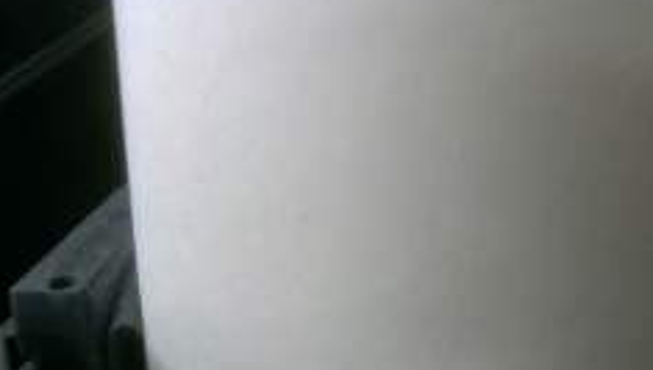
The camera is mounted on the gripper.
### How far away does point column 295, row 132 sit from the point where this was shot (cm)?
Roughly 5.0 centimetres from the viewpoint.

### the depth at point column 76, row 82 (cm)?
The camera is 133.6 centimetres from point column 76, row 82.

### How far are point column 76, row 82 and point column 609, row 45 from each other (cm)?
roughly 142.4 centimetres

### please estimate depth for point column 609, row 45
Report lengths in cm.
Roughly 4.5 centimetres from the viewpoint.

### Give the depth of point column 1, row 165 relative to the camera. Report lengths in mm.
Roughly 1224 millimetres from the viewpoint.

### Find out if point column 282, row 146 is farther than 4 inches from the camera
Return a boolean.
false

